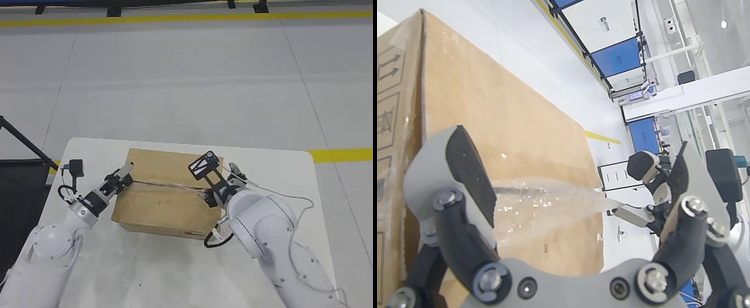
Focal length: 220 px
### Compute the depth of the point at <681, 222> in camera coordinates. (Unit: centimetres)
7.8

### the depth at the point at <667, 66> in centimetres?
571.3

### how far is it the point at <594, 104> to the point at <440, 270>
(Unit: centimetres)
388.6

### What distance separates the point at <378, 167> from the camera in centimetres?
12.2

